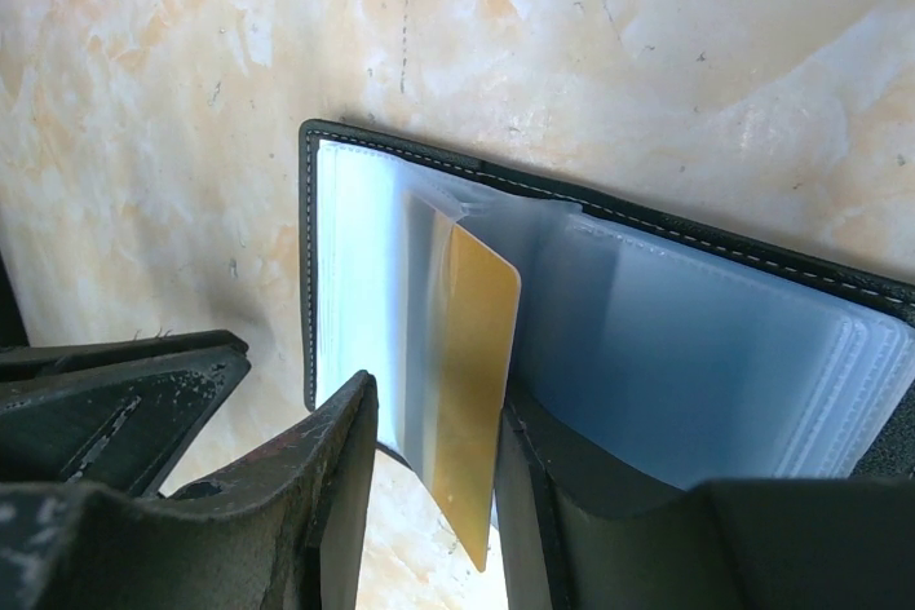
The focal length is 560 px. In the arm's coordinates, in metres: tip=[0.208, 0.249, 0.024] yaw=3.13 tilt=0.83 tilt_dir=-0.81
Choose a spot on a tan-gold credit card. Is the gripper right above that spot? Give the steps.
Tan-gold credit card: pixel (471, 365)
Going straight down, the gripper lands at: (435, 380)
Error right in the picture ≈ 0.017 m
Error up in the picture ≈ 0.012 m
Picture right, in the arm's axes = (cos(yaw), sin(yaw)) = (cos(3.13), sin(3.13)) = (-1.000, 0.012)
Picture up, in the arm's axes = (-sin(yaw), cos(yaw)) = (-0.012, -1.000)
Move = error right × picture right + error up × picture up = 0.017 × (-1.000, 0.012) + 0.012 × (-0.012, -1.000) = (-0.017, -0.012) m
Target = tip + move = (0.208, 0.249) + (-0.017, -0.012) = (0.191, 0.237) m
Length of the move = √((-0.017)² + (-0.012)²) = 0.021 m
Lined up (within 0.02 m)? 0.021 ≥ 0.02, so no
